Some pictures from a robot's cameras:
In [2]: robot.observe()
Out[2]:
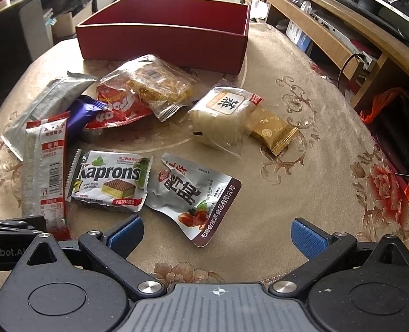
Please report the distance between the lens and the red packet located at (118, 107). 25.3 centimetres
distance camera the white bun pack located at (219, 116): 21.8 centimetres
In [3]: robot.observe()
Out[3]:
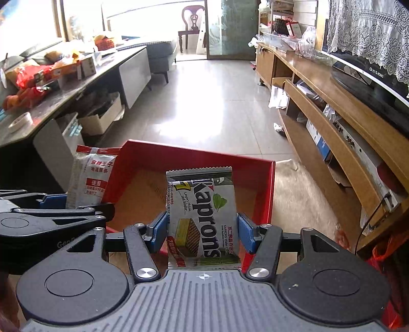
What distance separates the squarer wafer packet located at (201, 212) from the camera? 12.9 centimetres
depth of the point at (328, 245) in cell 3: 6.8 centimetres
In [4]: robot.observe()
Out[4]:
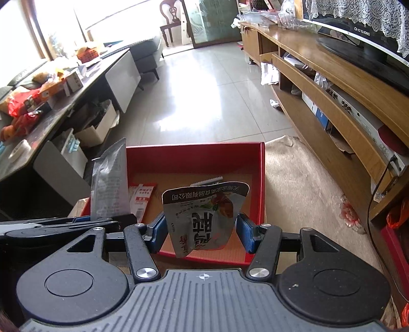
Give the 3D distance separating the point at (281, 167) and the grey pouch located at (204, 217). 23.5 centimetres
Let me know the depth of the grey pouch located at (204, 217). 12.9 centimetres
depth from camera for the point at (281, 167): 31.7 centimetres
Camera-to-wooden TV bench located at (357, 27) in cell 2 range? 35.0 centimetres
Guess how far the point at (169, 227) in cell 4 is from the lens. 12.1 centimetres
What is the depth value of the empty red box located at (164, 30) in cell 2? 27.7 centimetres
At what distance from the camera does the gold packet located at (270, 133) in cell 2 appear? 25.0 centimetres
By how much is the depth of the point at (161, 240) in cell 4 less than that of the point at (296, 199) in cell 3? 20.6 centimetres
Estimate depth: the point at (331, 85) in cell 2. 34.2 centimetres
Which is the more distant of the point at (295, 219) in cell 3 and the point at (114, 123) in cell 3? The point at (114, 123) in cell 3
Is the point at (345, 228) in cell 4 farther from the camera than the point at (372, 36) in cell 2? No
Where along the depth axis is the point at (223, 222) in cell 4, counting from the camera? 13.5 centimetres
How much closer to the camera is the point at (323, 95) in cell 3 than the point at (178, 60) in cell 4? 141.3 centimetres
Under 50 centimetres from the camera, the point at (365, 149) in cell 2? Yes
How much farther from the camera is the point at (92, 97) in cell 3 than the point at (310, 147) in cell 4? 21.7 centimetres
